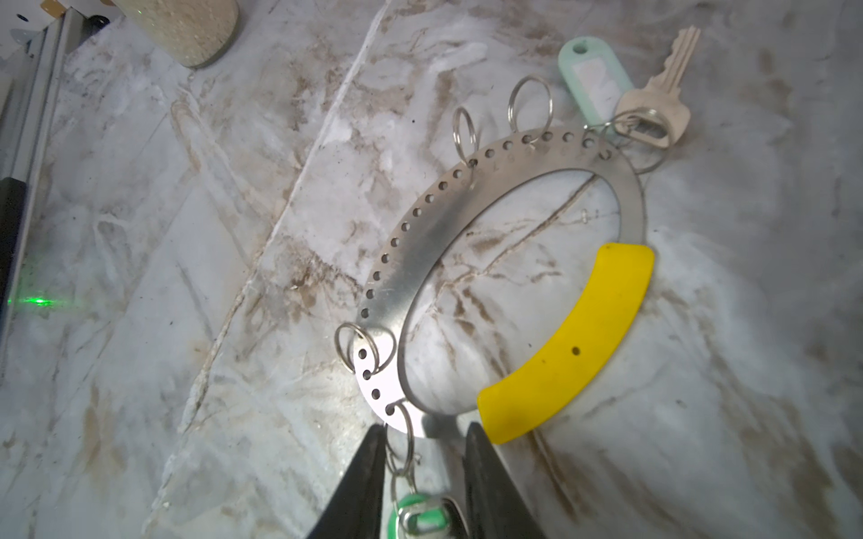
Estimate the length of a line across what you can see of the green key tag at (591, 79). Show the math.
Physical span ≈ 2.3 cm
Edge pixels: (570, 91), (620, 64)
Span in pixels = √((620 - 570)² + (91 - 64)²) = 57 px
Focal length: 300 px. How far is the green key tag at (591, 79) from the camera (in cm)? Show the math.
Distance = focal length · physical span / span in pixels = 300 · 2.3 / 57 = 12.1 cm
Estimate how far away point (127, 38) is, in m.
0.281
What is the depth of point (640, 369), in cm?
10.0
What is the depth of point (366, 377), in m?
0.127
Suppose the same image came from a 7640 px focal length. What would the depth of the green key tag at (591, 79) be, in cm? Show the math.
Distance = focal length · physical span / span in pixels = 7640 · 2.3 / 57 = 308.3 cm
